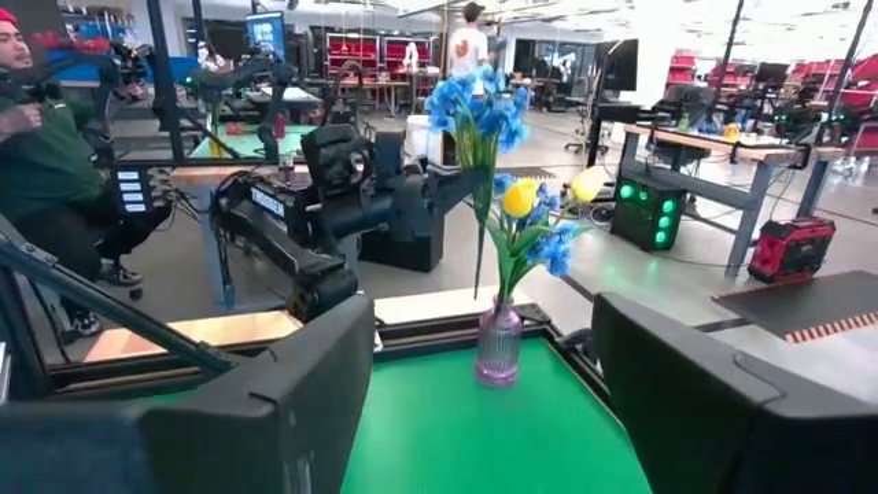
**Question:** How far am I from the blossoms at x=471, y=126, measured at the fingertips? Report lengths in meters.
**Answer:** 0.41

